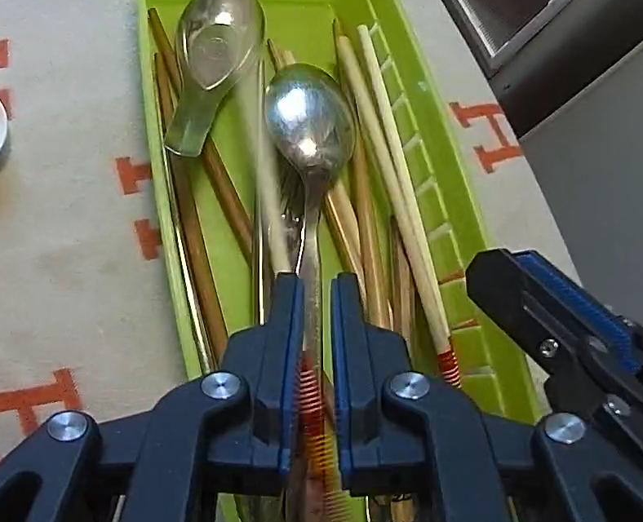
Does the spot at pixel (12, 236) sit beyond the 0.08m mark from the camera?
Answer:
yep
